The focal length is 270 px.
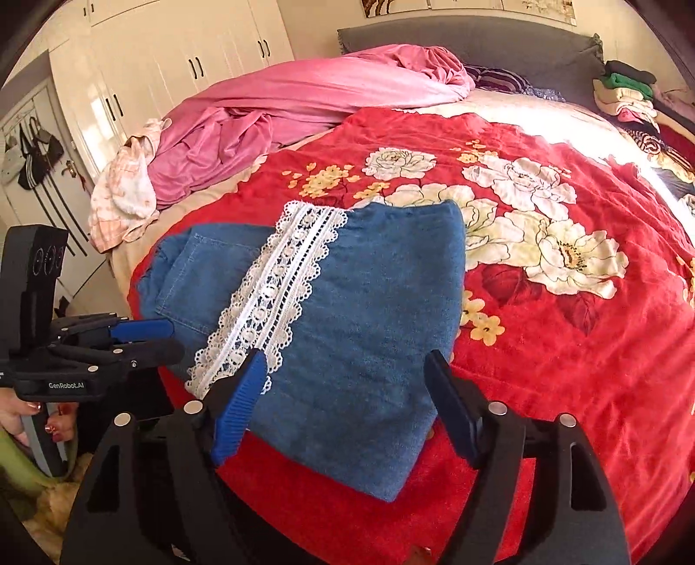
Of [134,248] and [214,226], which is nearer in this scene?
[214,226]

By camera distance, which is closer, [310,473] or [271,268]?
[310,473]

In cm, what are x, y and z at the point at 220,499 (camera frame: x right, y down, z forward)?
(-2.8, 4.8, 4.0)

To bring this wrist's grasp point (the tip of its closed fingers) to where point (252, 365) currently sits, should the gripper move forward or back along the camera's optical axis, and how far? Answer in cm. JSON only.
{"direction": "back", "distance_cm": 2.8}

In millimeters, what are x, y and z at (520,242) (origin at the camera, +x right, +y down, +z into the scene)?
(171, -42, 218)

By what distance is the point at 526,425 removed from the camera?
0.062 metres

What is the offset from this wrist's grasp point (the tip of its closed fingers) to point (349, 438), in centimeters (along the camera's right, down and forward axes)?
(0.1, 5.0, 0.5)

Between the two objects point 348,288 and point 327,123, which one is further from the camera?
point 327,123

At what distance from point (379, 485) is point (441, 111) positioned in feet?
3.076

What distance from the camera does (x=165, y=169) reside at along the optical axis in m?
0.548

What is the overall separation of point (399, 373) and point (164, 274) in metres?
0.264

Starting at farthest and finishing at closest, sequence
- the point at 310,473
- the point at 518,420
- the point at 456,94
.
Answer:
the point at 456,94
the point at 310,473
the point at 518,420

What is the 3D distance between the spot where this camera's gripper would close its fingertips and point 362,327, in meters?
0.053

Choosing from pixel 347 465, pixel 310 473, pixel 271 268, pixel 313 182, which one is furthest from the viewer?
pixel 313 182

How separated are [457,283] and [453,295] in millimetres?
11

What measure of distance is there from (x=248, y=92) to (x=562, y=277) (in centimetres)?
82.7

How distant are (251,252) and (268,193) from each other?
0.189 m

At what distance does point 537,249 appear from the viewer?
0.680ft

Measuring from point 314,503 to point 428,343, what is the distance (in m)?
0.128

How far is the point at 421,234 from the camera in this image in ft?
0.692

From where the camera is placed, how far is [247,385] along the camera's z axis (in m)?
0.093

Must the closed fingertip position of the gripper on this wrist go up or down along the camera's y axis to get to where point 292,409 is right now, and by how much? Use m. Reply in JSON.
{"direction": "down", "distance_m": 0.043}

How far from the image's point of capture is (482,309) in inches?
6.81

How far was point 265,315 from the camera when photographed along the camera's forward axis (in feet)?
0.649

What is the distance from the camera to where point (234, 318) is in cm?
20.1

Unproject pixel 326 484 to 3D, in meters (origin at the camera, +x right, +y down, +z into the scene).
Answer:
(-0.012, 0.124, 0.133)

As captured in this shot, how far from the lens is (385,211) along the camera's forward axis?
0.240 m
